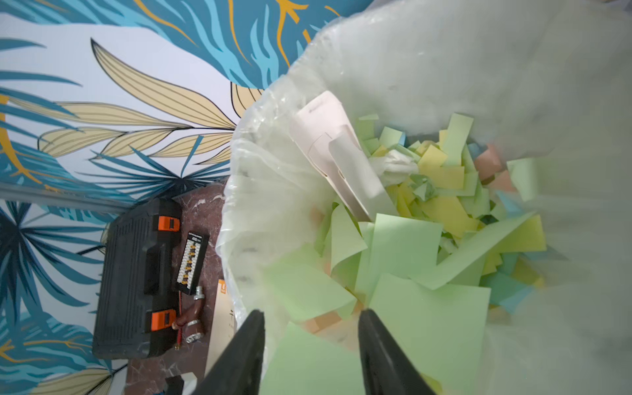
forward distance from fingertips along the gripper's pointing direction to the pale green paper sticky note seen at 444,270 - 0.050 metres
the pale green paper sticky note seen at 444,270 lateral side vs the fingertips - Right
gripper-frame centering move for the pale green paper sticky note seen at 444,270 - Right 0.089 metres, down 0.022 metres
